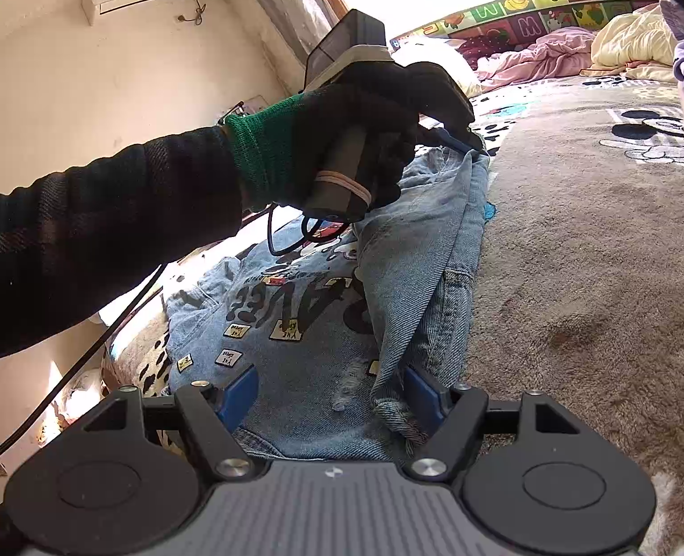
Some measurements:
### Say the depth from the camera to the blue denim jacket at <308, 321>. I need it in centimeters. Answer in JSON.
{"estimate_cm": 21.6}

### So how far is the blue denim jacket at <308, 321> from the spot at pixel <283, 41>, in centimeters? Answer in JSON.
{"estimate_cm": 233.8}

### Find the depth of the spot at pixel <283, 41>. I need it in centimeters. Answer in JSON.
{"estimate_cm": 183.5}

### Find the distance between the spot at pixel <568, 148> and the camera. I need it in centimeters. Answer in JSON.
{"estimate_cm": 29.7}

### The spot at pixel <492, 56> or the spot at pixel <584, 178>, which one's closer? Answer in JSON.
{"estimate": "spot at pixel <584, 178>"}

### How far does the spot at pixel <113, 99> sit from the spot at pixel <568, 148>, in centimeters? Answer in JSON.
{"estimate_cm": 210.3}

